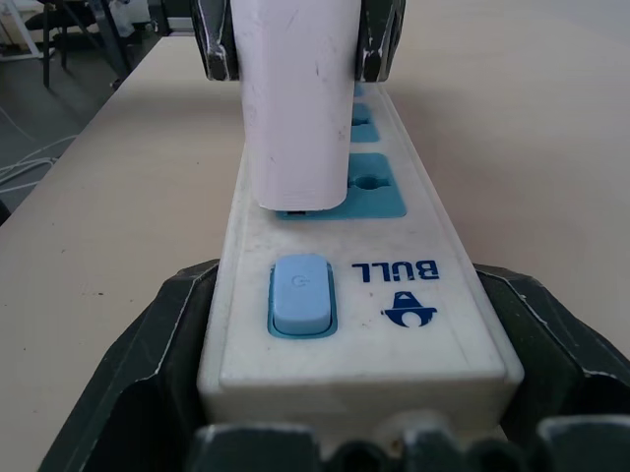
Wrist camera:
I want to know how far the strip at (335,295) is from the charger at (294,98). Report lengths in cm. 3.8 cm
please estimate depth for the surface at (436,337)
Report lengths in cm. 6.6 cm
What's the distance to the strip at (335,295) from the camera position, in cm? 7.3 cm
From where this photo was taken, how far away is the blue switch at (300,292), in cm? 7.0 cm
